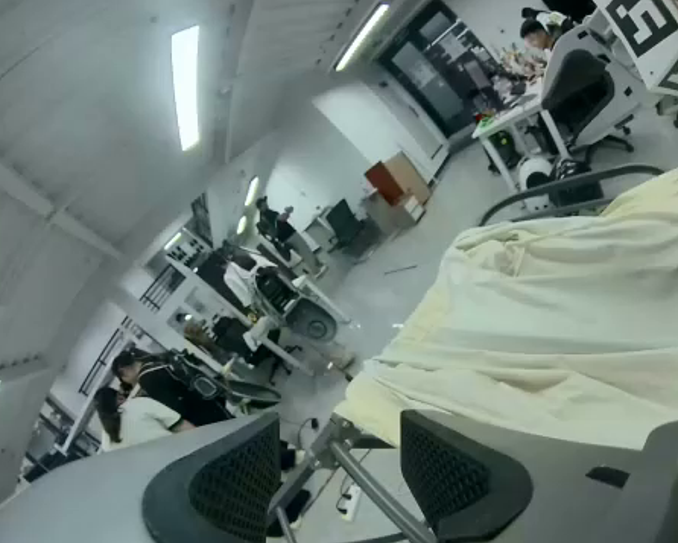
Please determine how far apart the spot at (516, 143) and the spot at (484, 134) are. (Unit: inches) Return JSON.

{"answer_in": 52.9}

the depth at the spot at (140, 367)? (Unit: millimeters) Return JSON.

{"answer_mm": 1132}

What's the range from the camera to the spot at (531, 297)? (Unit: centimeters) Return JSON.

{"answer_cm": 28.1}

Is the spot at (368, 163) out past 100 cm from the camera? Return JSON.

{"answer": true}

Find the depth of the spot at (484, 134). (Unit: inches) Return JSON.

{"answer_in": 58.1}

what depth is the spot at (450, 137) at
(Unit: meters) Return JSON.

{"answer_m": 4.817}

